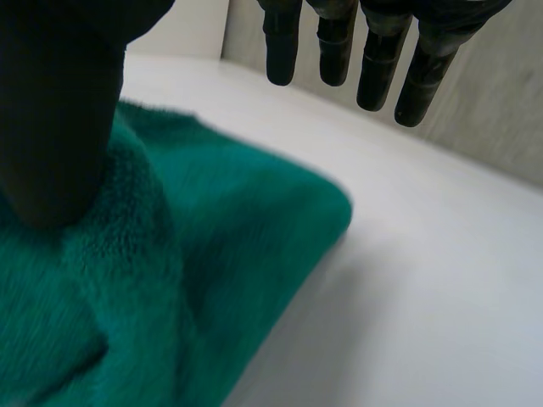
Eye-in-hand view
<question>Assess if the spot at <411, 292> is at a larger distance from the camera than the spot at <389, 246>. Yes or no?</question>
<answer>no</answer>
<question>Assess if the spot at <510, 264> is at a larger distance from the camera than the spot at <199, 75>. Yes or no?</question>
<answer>no</answer>
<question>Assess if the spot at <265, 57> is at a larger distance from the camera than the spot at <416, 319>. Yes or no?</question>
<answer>yes</answer>
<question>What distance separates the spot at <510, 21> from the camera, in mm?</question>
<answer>504 mm</answer>
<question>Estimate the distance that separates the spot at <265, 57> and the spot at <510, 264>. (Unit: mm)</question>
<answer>698 mm</answer>
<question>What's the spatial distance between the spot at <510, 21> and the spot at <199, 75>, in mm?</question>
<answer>549 mm</answer>
